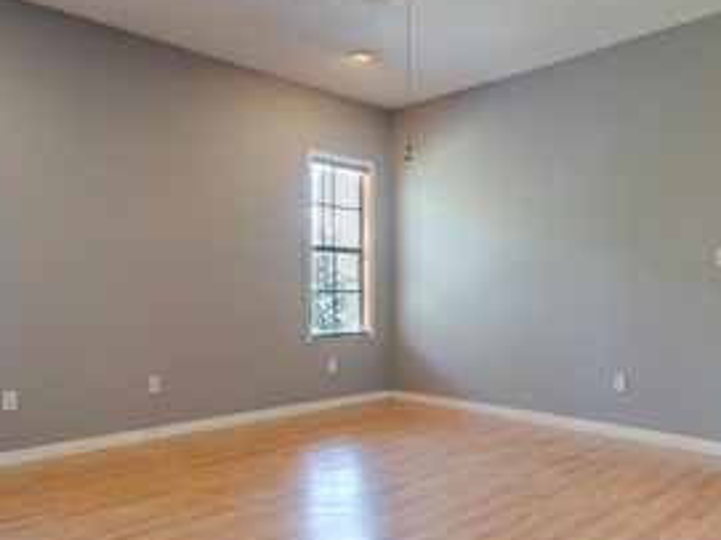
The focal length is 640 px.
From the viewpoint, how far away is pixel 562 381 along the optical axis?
16.0 ft

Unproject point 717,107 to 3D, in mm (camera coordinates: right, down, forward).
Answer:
(2371, -1058, 3969)

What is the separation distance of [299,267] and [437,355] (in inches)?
58.9

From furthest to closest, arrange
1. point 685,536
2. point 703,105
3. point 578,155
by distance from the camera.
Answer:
point 578,155 → point 703,105 → point 685,536

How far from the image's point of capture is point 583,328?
186 inches

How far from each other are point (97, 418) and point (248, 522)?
6.45 ft

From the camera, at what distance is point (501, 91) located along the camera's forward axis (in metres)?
5.43

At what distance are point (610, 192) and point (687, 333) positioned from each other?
119 cm

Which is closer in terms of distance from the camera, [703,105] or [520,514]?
[520,514]

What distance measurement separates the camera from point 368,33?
4.52 metres

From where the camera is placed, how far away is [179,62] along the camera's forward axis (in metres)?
5.05

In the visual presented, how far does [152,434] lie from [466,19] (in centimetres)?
360

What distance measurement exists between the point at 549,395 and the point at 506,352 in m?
0.53

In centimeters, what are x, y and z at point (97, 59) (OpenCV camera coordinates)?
(-170, -139, 467)

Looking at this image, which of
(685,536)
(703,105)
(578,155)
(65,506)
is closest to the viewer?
(685,536)

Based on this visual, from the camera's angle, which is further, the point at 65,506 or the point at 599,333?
the point at 599,333

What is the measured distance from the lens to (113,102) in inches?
186

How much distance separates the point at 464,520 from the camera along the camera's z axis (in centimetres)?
293

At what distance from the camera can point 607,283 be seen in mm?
4583

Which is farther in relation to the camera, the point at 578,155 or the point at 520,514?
the point at 578,155

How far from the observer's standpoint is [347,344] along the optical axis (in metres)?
6.00

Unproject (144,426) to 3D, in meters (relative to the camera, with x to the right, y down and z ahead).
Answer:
(-1.46, 1.13, 4.77)

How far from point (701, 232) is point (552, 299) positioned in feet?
4.24
